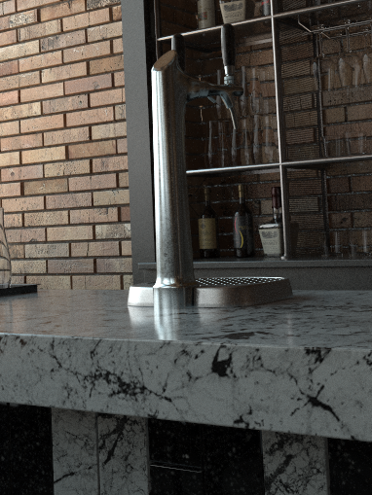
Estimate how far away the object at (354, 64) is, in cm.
321.6
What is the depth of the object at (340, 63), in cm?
341.4
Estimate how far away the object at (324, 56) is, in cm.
327.8
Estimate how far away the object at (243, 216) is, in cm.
352.3
